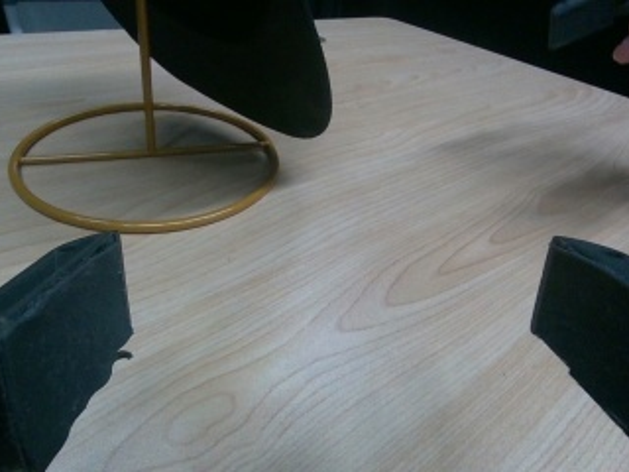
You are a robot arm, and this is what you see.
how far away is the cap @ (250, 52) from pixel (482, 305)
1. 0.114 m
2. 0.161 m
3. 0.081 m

2. 0.161 m

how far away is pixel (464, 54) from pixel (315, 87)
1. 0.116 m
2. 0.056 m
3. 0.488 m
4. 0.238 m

3. 0.488 m

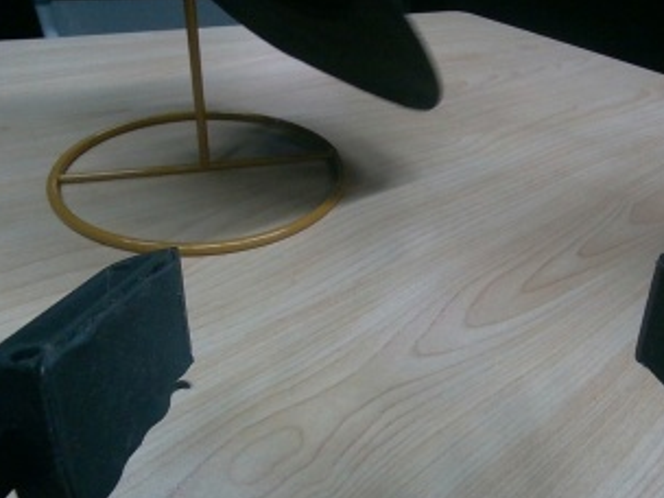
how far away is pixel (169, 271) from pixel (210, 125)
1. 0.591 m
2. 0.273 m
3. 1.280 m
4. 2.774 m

2. 0.273 m

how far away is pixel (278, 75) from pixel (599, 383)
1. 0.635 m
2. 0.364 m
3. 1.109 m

2. 0.364 m

